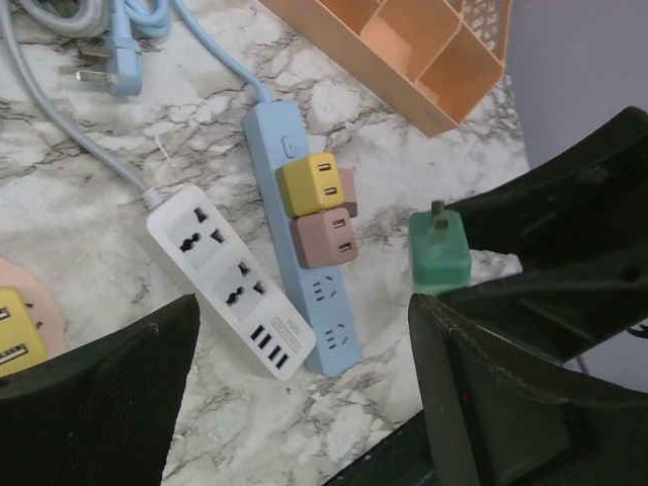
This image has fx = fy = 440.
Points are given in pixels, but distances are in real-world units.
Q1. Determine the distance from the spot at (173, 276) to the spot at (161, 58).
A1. It comes to 16 centimetres.

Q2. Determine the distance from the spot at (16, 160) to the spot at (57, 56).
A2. It comes to 7 centimetres.

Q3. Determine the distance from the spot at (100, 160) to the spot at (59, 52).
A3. It comes to 7 centimetres.

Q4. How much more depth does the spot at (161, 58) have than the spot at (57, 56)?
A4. by 4 centimetres

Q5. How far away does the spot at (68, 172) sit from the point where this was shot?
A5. The camera is 28 centimetres from the spot at (68, 172).

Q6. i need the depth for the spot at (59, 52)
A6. About 28 centimetres.

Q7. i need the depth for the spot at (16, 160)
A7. 26 centimetres.

